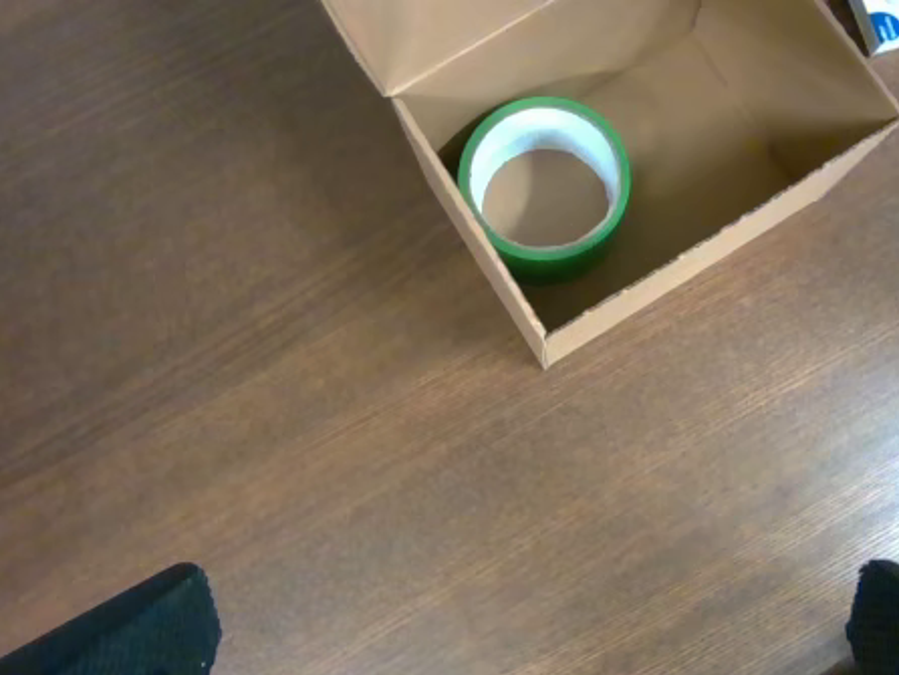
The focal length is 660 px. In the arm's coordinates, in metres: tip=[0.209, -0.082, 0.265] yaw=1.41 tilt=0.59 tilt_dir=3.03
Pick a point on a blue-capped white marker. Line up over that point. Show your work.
Blue-capped white marker: pixel (883, 31)
Going straight down, the gripper lands at: (554, 489)
Error right in the image ~ 0.193 m
Error up in the image ~ 0.269 m
Image right, in the arm's axes = (cos(yaw), sin(yaw)) = (cos(1.41), sin(1.41)) = (0.160, 0.987)
Image up, in the arm's axes = (-sin(yaw), cos(yaw)) = (-0.987, 0.160)
Move = error right * image right + error up * image up = 0.193 * (0.160, 0.987) + 0.269 * (-0.987, 0.160) = (-0.235, 0.234) m
Target = tip + move = (0.209, -0.082) + (-0.235, 0.234) = (-0.026, 0.152) m
Length of the move = sqrt((-0.235)**2 + 0.234**2) = 0.332 m
Already lined up (within 0.02 m)? 0.332 >= 0.02, so no
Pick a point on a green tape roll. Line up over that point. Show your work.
Green tape roll: pixel (533, 123)
Going straight down, the gripper lands at: (554, 489)
Error right in the image ~ -0.013 m
Error up in the image ~ 0.200 m
Image right, in the arm's axes = (cos(yaw), sin(yaw)) = (cos(1.41), sin(1.41)) = (0.160, 0.987)
Image up, in the arm's axes = (-sin(yaw), cos(yaw)) = (-0.987, 0.160)
Move = error right * image right + error up * image up = -0.013 * (0.160, 0.987) + 0.200 * (-0.987, 0.160) = (-0.199, 0.019) m
Target = tip + move = (0.209, -0.082) + (-0.199, 0.019) = (0.010, -0.063) m
Length of the move = sqrt((-0.199)**2 + 0.019**2) = 0.200 m
Already lined up (within 0.02 m)? 0.200 >= 0.02, so no
